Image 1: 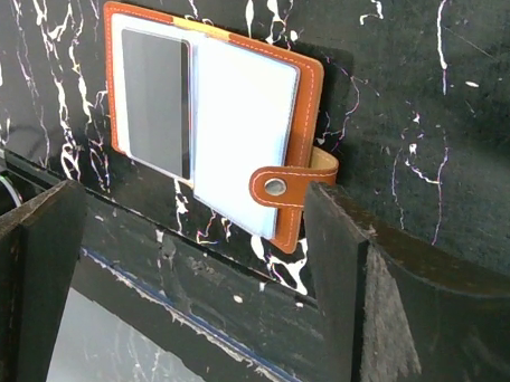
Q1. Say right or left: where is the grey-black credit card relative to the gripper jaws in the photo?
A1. left

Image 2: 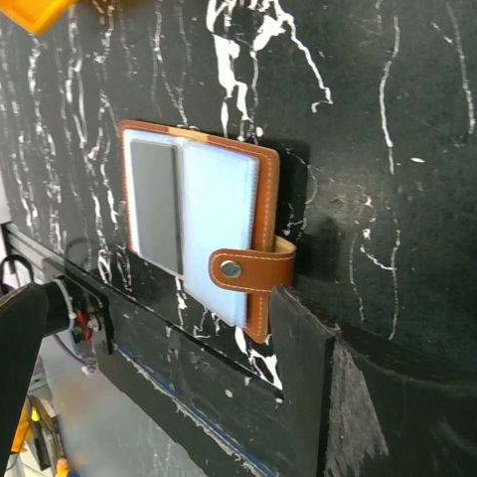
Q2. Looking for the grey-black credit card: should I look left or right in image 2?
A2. left

